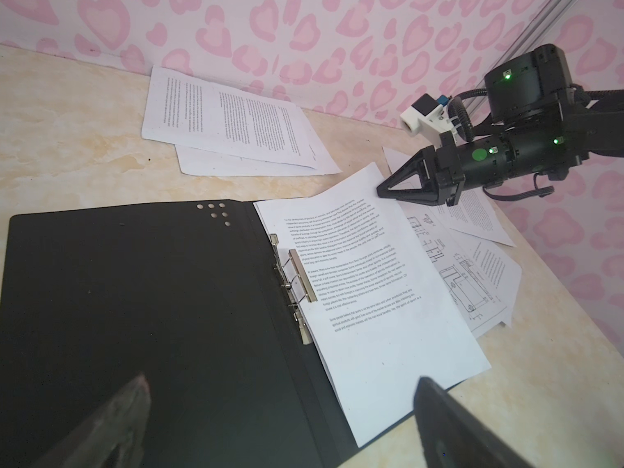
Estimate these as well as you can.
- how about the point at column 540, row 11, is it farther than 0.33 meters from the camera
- yes
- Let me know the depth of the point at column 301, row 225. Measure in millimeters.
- Approximately 411 millimeters.
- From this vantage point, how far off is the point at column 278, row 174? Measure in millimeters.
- The depth is 463 millimeters.
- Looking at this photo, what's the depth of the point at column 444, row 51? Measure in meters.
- I'd say 0.710 meters.
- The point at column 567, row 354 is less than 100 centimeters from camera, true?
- yes
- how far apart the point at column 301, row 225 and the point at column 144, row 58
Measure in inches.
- ~16.3 inches
